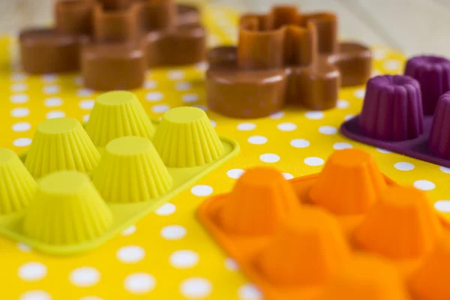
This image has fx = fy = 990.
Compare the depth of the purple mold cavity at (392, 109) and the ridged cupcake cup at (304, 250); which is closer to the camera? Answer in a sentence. The closer one is the ridged cupcake cup.
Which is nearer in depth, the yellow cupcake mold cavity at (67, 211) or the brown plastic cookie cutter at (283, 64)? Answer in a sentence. The yellow cupcake mold cavity is closer.
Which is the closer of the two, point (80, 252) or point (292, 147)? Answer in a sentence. Pretty sure it's point (80, 252).
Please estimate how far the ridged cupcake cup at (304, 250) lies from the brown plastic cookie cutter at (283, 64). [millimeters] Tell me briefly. Roughly 224 mm in a straight line.
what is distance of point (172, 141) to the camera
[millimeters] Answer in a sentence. That's 575 mm.
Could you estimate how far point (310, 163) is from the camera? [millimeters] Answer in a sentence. I'd say 592 mm.
